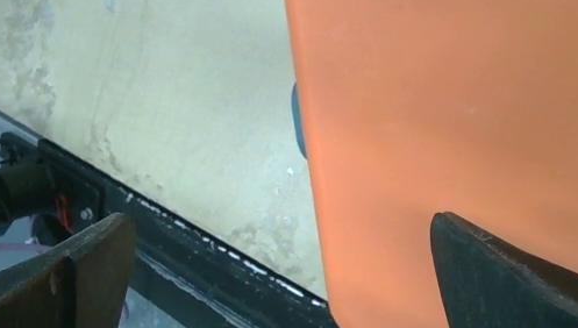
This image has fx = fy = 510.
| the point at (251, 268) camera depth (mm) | 466 |
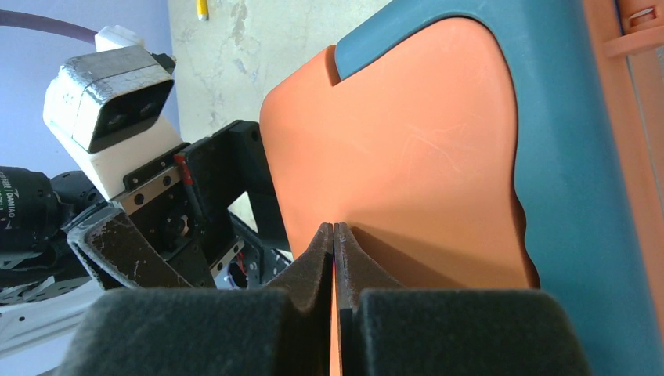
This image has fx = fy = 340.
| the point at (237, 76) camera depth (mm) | 501 |
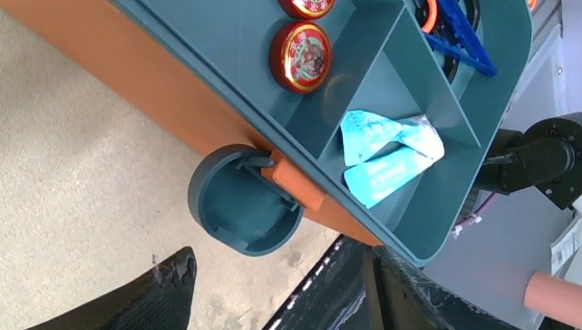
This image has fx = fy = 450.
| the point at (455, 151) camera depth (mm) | 244 |
